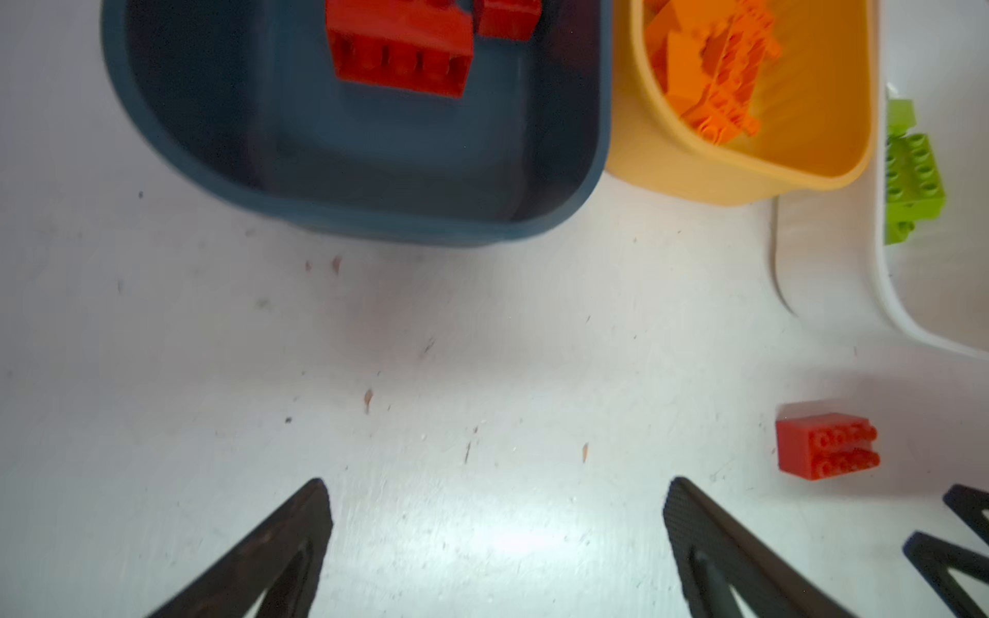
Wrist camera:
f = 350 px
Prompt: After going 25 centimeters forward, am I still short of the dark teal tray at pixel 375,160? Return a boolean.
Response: false

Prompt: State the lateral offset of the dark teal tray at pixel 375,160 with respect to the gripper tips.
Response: left: 0.060 meters

